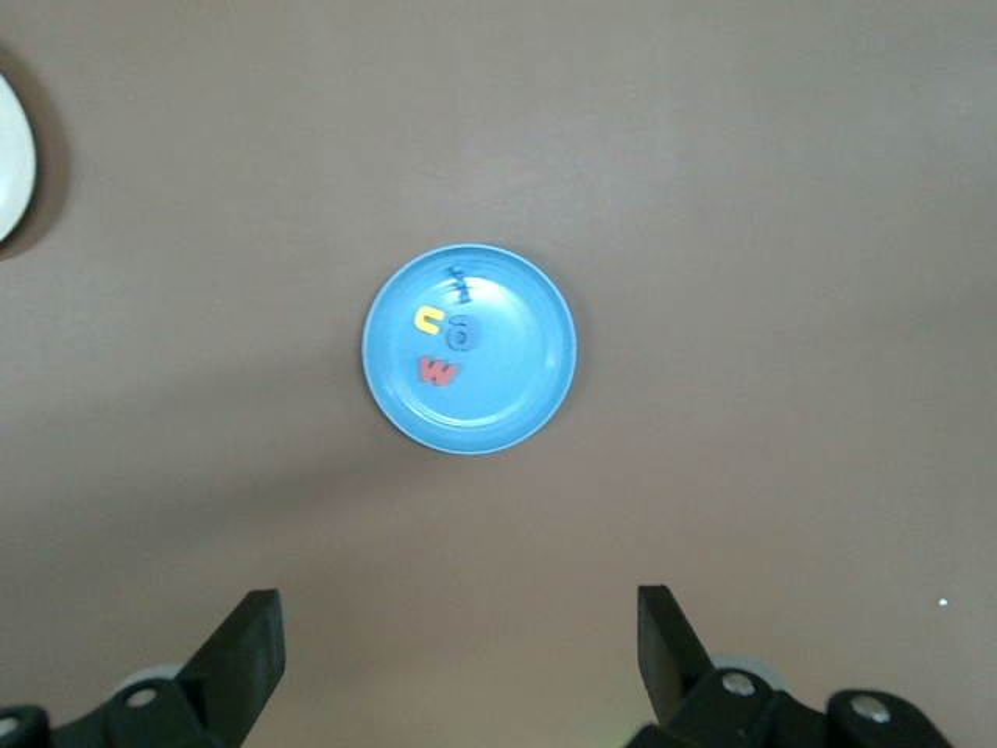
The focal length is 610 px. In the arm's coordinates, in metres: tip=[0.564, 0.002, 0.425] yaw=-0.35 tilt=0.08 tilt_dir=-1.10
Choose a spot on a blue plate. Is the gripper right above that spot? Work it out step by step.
Blue plate: pixel (469, 334)
Going straight down, the gripper lands at: (460, 363)
Gap right in the picture ≈ 0.010 m
Gap up in the picture ≈ 0.029 m
Picture right, in the arm's axes = (cos(yaw), sin(yaw)) = (cos(-0.35), sin(-0.35)) = (0.939, -0.343)
Picture up, in the arm's axes = (-sin(yaw), cos(yaw)) = (0.343, 0.939)
Move = gap right × picture right + gap up × picture up = 0.010 × (0.939, -0.343) + 0.029 × (0.343, 0.939) = (0.019, 0.024) m
Goal = tip + move = (0.564, 0.002) + (0.019, 0.024) = (0.583, 0.026) m
Length of the move = √(0.019² + 0.024²) = 0.031 m
Lined up (within 0.02 m)? 0.031 ≥ 0.02, so no
